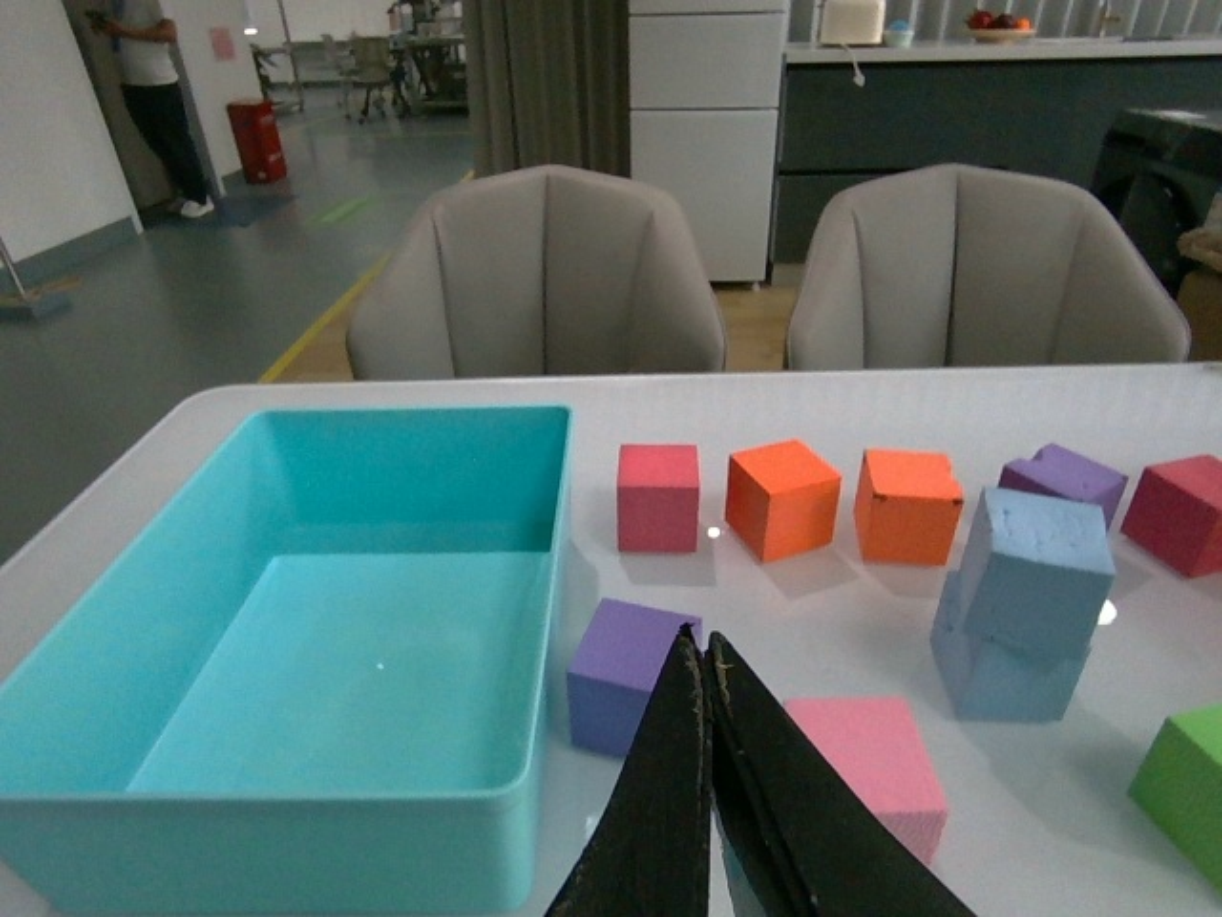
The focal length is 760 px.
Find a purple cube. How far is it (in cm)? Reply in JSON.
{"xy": [627, 671], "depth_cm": 38.7}
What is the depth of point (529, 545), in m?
0.579
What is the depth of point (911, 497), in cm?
51.6
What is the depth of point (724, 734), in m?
0.079
